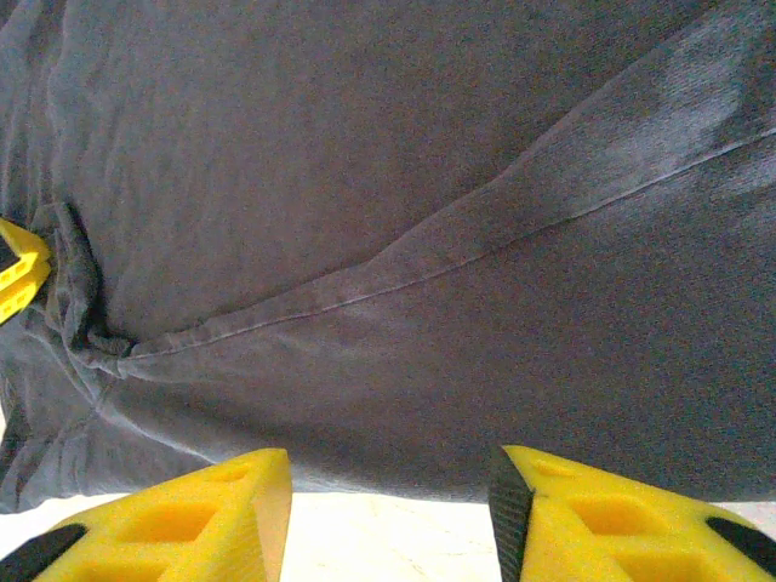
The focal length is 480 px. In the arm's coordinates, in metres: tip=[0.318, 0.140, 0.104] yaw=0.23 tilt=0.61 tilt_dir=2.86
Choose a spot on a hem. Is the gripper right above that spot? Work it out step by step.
Hem: at (400, 455)
Where the gripper would land: (525, 349)
Error right in the picture: about -0.052 m
Error up in the picture: about -0.056 m
Picture right, in the arm's axes = (cos(yaw), sin(yaw)) = (cos(0.23), sin(0.23)) = (0.974, 0.228)
Picture up, in the arm's axes = (-sin(yaw), cos(yaw)) = (-0.228, 0.974)
Move = error right * picture right + error up * picture up = -0.052 * (0.974, 0.228) + (-0.056) * (-0.228, 0.974) = (-0.038, -0.066) m
New position = tip + move = (0.318, 0.140) + (-0.038, -0.066) = (0.280, 0.074) m
Distance to move = sqrt((-0.038)^2 + (-0.066)^2) = 0.076 m
Lined up (within 0.02 m)? 0.076 >= 0.02, so no
